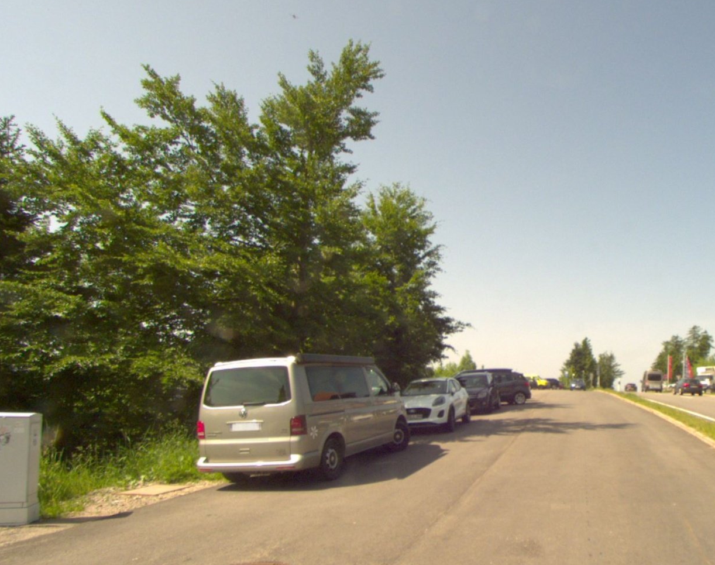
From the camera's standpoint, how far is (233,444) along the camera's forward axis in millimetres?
8085

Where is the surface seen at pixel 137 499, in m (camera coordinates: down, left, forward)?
(3.38, 3.28, 8.79)

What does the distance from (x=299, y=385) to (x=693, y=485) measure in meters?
5.90

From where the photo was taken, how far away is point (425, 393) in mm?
15747

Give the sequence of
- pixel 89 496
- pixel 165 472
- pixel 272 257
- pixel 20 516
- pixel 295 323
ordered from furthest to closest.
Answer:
pixel 295 323 → pixel 272 257 → pixel 165 472 → pixel 89 496 → pixel 20 516

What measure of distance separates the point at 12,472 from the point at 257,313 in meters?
6.48

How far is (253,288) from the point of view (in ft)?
40.2

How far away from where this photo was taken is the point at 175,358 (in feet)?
41.0

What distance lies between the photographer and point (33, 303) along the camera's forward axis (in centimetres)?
1216

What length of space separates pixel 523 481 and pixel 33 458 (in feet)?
21.0

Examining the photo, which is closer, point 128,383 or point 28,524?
point 28,524

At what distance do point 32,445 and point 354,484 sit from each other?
408 centimetres

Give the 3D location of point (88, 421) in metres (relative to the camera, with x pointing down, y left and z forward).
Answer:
(3.34, 5.98, 13.77)

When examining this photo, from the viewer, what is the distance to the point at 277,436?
780cm

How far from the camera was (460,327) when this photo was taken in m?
24.2

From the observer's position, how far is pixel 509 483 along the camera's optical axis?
24.0 ft

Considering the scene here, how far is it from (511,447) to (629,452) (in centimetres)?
254

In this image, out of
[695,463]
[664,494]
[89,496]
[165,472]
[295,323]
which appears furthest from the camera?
[295,323]

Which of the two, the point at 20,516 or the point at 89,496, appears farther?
the point at 89,496

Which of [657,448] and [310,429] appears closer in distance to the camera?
[310,429]

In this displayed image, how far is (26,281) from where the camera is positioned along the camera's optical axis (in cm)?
1354

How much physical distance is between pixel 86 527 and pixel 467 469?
543cm

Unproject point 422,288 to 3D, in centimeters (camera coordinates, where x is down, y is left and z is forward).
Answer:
(24, -278, 2200)
